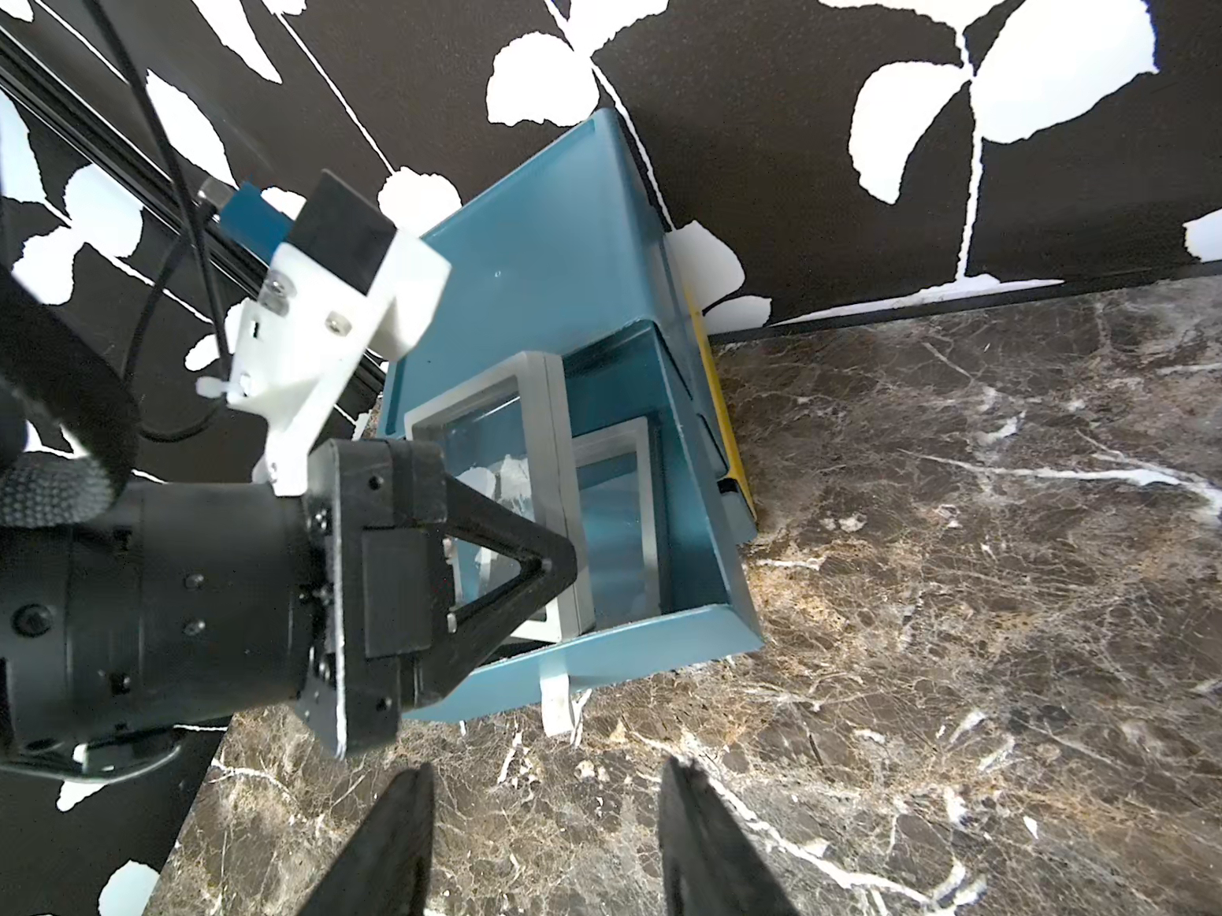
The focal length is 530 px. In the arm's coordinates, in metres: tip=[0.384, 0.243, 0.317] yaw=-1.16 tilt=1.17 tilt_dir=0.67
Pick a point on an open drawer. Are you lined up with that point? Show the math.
Open drawer: pixel (607, 663)
Spot straight below the gripper: (817, 866)
Offset right in the image ≈ -0.042 m
Offset up in the image ≈ 0.065 m
Image right, in the arm's axes = (cos(yaw), sin(yaw)) = (cos(-1.16), sin(-1.16)) = (0.399, -0.917)
Image up, in the arm's axes = (-sin(yaw), cos(yaw)) = (0.917, 0.399)
Move = offset right × image right + offset up × image up = -0.042 × (0.399, -0.917) + 0.065 × (0.917, 0.399) = (0.043, 0.064) m
New position = tip + move = (0.384, 0.243) + (0.043, 0.064) = (0.427, 0.307) m
Distance to move = √(0.043² + 0.064²) = 0.077 m
Lined up (within 0.02 m)? 0.077 ≥ 0.02, so no
